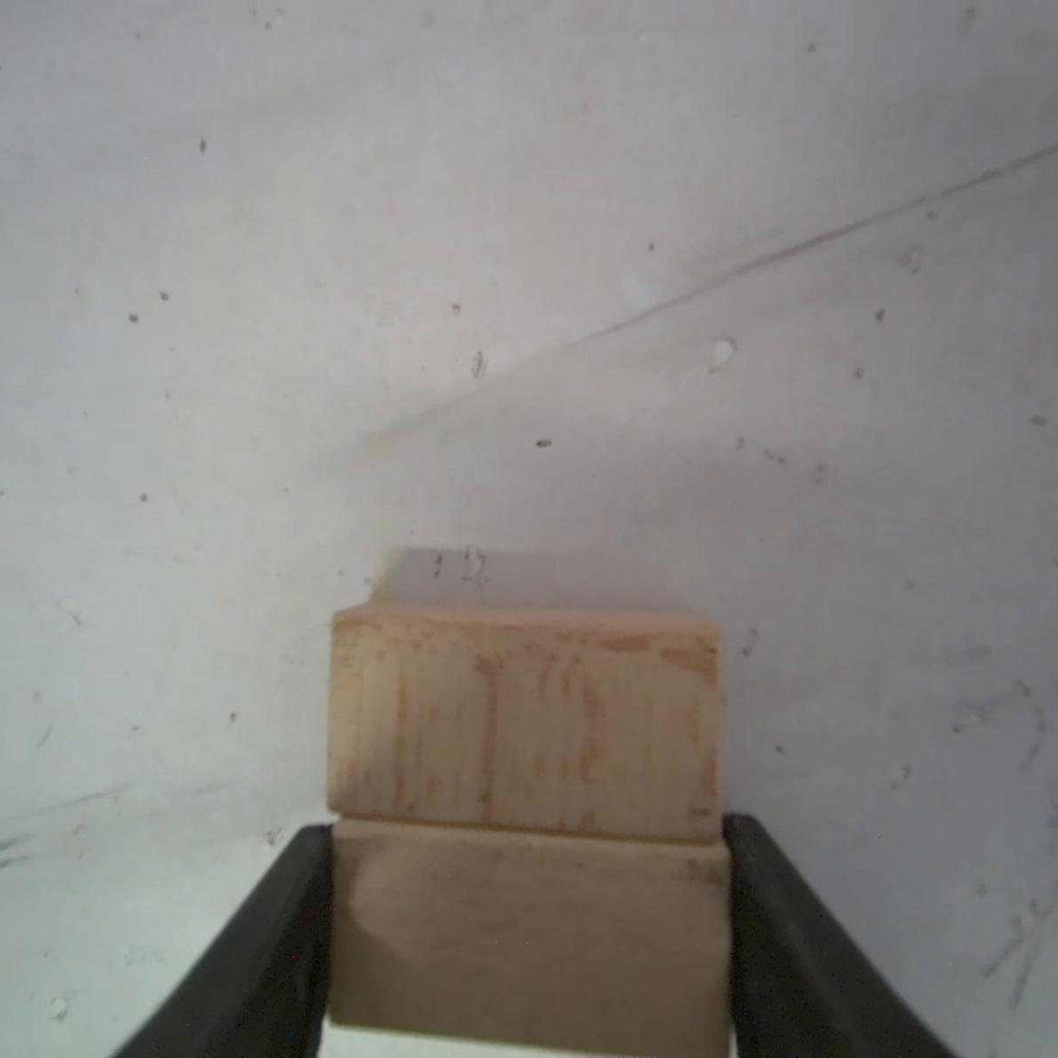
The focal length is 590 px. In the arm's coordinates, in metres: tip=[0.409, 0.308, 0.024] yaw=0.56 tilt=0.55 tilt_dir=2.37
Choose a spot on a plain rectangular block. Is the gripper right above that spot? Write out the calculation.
Plain rectangular block: at (528, 924)
Going straight down, the gripper lands at: (526, 858)
Error right in the picture: about 0.003 m
Error up in the picture: about -0.002 m
Picture right, in the arm's axes = (cos(yaw), sin(yaw)) = (cos(0.56), sin(0.56)) = (0.847, 0.531)
Picture up, in the arm's axes = (-sin(yaw), cos(yaw)) = (-0.531, 0.847)
Move = error right * picture right + error up * picture up = 0.003 * (0.847, 0.531) + (-0.002) * (-0.531, 0.847) = (0.004, 0.000) m
Target = tip + move = (0.409, 0.308) + (0.004, 0.000) = (0.413, 0.308) m
Distance to move = sqrt(0.004^2 + 0.000^2) = 0.004 m
Lined up (within 0.02 m)? 0.004 < 0.02, so yes
